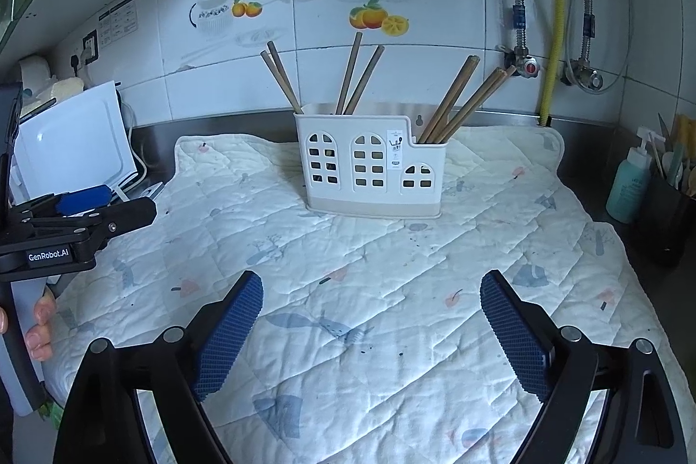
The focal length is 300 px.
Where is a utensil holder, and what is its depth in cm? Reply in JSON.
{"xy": [363, 164], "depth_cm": 37.3}
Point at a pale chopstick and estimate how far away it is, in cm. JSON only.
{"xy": [441, 114], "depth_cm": 32.0}
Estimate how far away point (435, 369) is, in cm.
20.8
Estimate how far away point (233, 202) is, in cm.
44.7
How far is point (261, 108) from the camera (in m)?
0.536
